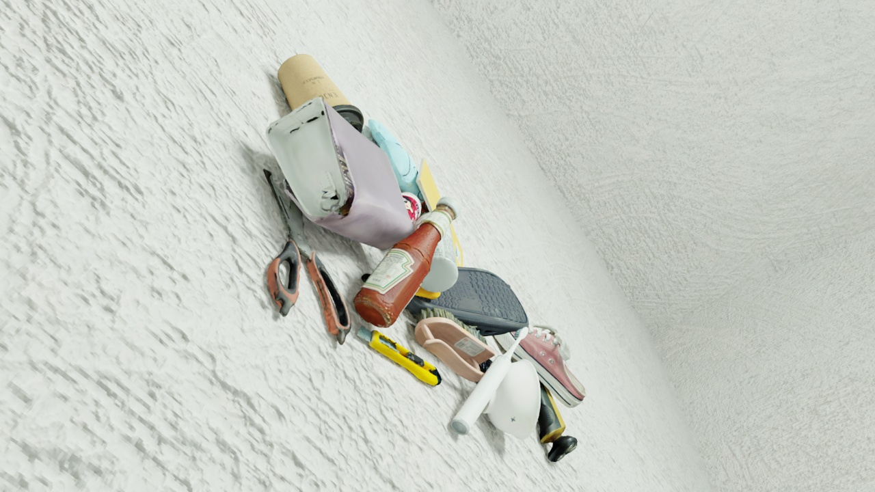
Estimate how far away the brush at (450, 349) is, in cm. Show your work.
Opposite edges: (419, 314), (486, 368)
Real span parallel to the image plane ≈ 12.2 cm
Apparent span = √((486 − 419)² + (368 − 314)²) = 86 px
Focal length ≈ 630 px
Distance = focal length × real span ÷ apparent span = 630 × 12.2 ÷ 86 = 89.4 cm
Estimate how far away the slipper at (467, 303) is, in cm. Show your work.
Opposite edges: (415, 296), (521, 328)
Real span parallel to the image plane ≈ 17.4 cm
Apparent span = √((521 − 415)² + (328 − 296)²) = 111 px
Distance = focal length × real span ÷ apparent span = 630 × 17.4 ÷ 111 = 98.8 cm
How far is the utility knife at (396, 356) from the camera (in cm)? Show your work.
Opposite edges: (358, 330), (440, 382)
Real span parallel to the image plane ≈ 12.4 cm
Apparent span = √((440 − 358)² + (382 − 330)²) = 97 px
Distance = focal length × real span ÷ apparent span = 630 × 12.4 ÷ 97 = 80.5 cm
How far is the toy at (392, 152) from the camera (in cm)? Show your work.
Opposite edges: (370, 119), (422, 199)
Real span parallel to the image plane ≈ 17.0 cm
Apparent span = √((422 − 370)² + (199 − 119)²) = 95 px
Distance = focal length × real span ÷ apparent span = 630 × 17.0 ÷ 95 = 112.7 cm
